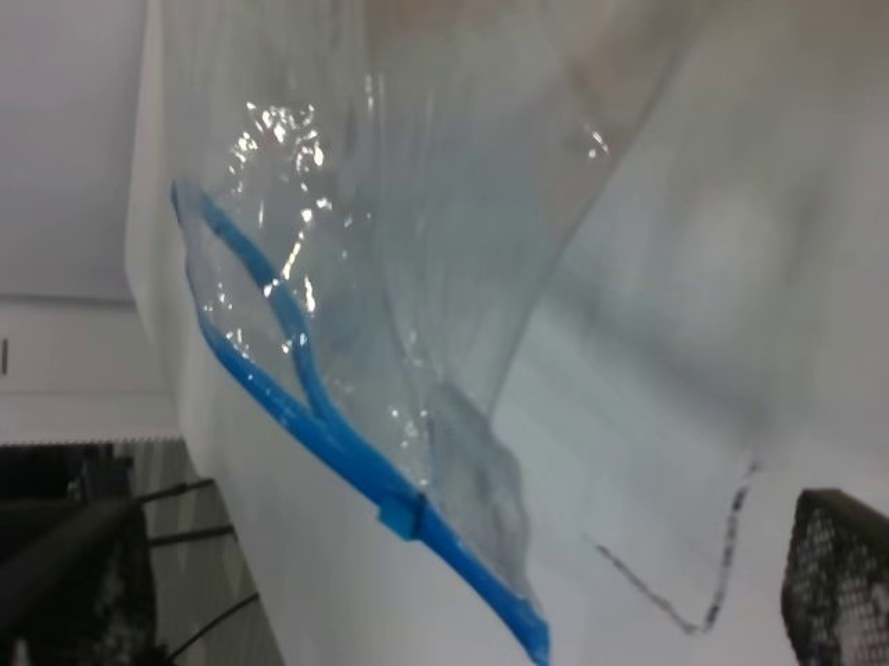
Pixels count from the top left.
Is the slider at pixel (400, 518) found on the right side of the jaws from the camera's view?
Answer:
No.
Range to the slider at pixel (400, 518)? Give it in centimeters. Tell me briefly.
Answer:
Depth: 17.7 cm.
